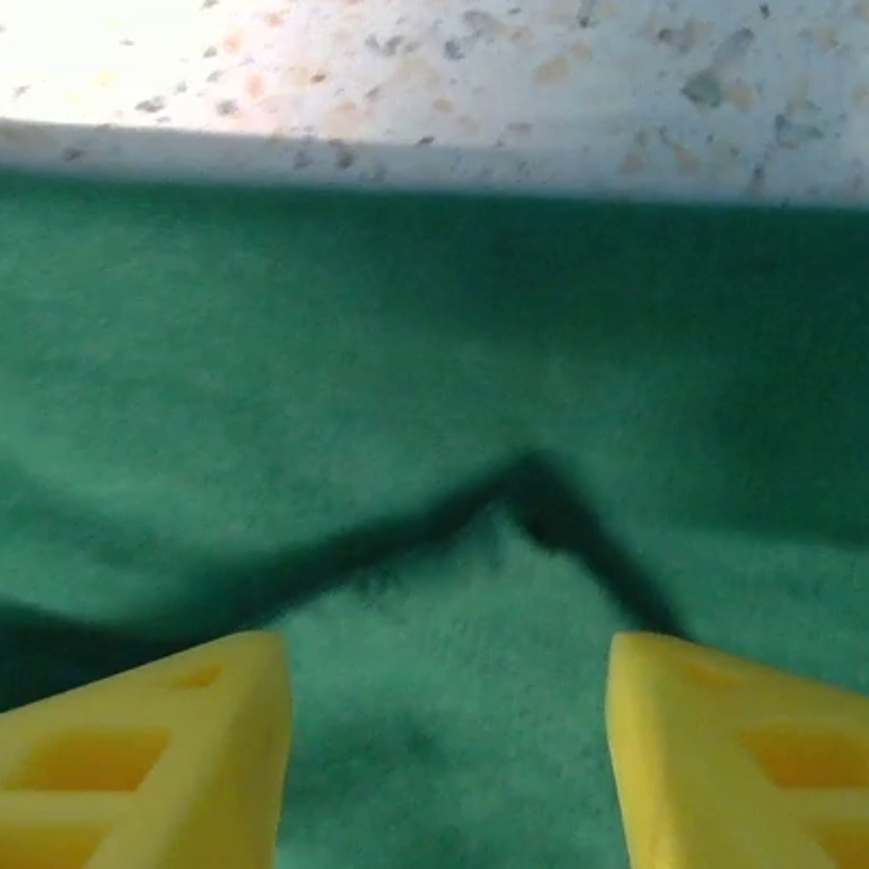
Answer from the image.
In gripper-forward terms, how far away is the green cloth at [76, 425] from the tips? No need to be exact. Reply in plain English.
Counting only the direction the gripper points, the green cloth is ahead of the jaw tips by 0.04 m.
